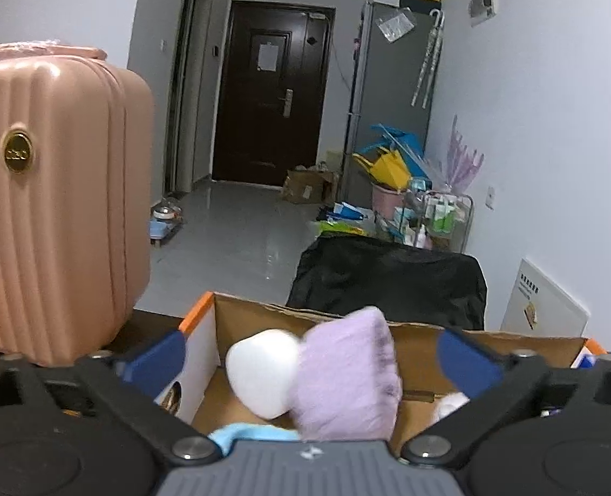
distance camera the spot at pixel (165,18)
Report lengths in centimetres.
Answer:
248.7 centimetres
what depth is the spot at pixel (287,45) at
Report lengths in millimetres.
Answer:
4078 millimetres
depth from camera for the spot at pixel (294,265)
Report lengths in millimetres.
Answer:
2537 millimetres
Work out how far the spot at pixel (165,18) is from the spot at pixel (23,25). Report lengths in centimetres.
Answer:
108.4 centimetres
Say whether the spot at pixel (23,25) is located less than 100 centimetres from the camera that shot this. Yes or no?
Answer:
No
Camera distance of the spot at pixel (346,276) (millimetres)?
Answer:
1041 millimetres
